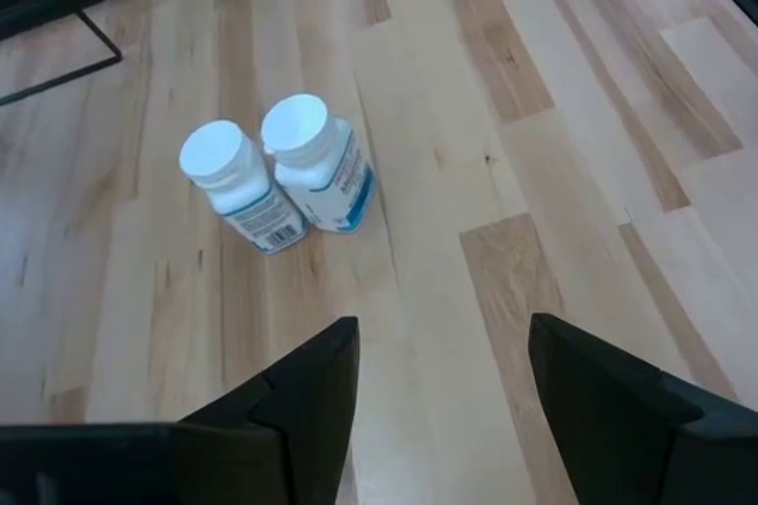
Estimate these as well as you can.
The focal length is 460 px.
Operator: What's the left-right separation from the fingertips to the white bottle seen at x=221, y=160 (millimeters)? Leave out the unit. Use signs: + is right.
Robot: -109
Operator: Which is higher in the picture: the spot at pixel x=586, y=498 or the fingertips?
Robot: the fingertips
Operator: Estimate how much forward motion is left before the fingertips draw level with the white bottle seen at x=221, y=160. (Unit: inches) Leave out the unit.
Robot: 6
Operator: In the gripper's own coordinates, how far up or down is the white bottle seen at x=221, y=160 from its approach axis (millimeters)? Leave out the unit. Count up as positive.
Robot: 21
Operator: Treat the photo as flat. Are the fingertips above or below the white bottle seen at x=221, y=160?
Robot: below
